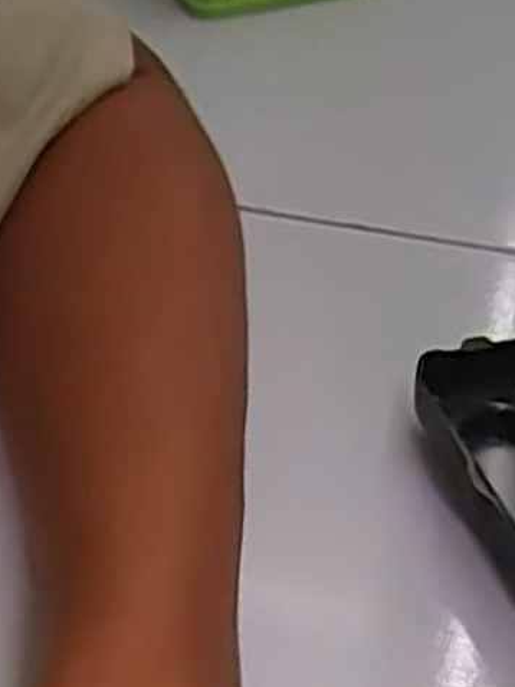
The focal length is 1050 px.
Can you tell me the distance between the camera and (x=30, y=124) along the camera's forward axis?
12.54 inches

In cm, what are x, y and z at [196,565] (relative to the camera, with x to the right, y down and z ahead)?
(-1.4, 5.3, 24.3)

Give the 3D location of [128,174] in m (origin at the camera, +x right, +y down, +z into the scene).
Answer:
(-0.038, -0.048, 0.318)

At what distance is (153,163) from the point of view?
32.6 cm

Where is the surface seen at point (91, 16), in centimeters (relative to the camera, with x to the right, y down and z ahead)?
(-5.3, -10.0, 34.6)

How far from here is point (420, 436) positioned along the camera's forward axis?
1.127ft

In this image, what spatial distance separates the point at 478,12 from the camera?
0.90 metres

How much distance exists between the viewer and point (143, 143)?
32.9 centimetres

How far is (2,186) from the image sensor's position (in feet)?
1.02

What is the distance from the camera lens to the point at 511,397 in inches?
14.14

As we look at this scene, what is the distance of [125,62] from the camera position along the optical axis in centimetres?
34.3

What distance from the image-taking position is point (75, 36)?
332 mm
